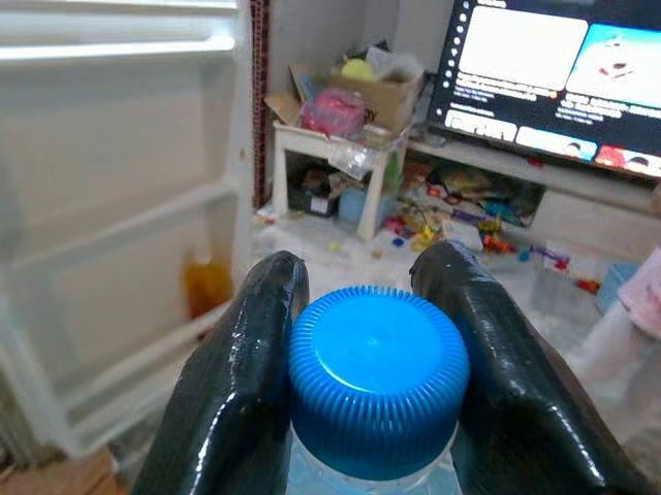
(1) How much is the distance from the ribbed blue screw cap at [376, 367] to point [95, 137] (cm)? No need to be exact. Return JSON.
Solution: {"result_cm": 57}
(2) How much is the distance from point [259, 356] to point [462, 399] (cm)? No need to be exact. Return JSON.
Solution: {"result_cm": 3}
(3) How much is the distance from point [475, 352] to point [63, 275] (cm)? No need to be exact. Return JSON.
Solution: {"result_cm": 59}
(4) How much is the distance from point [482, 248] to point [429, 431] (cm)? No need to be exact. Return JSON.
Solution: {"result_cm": 183}
